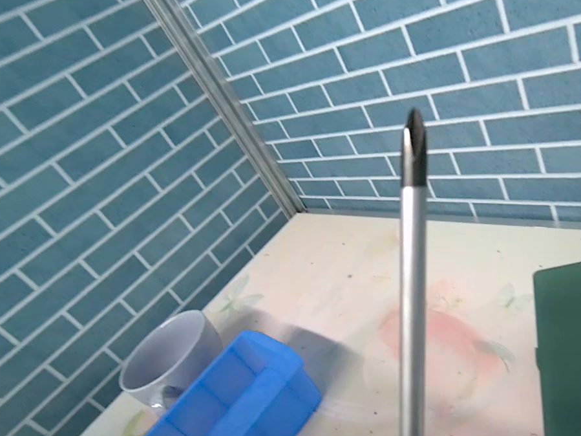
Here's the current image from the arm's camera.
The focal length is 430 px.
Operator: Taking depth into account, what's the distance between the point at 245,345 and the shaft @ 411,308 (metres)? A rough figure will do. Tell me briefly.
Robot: The estimated distance from the shaft @ 411,308 to the point at 245,345 is 0.50m.
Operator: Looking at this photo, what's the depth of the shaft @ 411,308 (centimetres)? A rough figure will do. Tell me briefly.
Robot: From the lens, the shaft @ 411,308 is about 8cm away.
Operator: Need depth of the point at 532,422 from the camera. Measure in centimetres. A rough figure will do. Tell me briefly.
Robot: The estimated depth of the point at 532,422 from the camera is 33cm.
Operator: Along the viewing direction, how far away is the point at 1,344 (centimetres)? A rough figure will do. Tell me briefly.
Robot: From where the picture was taken, the point at 1,344 is about 72cm away.
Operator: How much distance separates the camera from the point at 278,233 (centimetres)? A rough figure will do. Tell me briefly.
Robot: The distance between the lens and the point at 278,233 is 87cm.
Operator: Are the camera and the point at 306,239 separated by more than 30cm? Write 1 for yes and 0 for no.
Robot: 1
